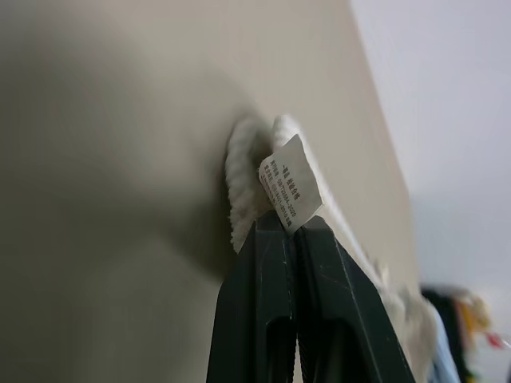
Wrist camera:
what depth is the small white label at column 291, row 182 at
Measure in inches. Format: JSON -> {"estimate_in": 3.3}
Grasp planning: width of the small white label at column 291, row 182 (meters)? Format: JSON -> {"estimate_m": 0.015}
